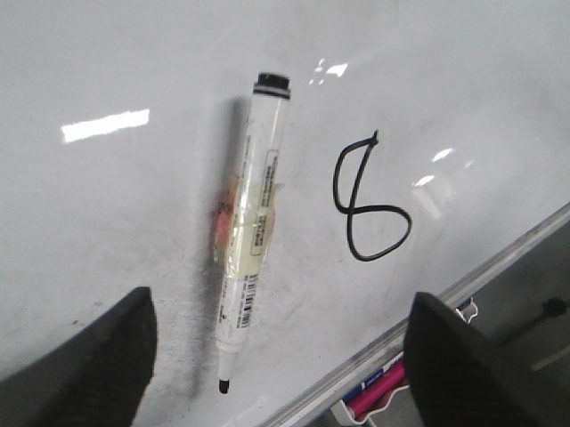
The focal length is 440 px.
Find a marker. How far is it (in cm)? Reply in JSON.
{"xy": [252, 195], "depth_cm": 18.1}
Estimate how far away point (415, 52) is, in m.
0.261
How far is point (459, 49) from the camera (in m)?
0.286
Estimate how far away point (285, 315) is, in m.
0.238
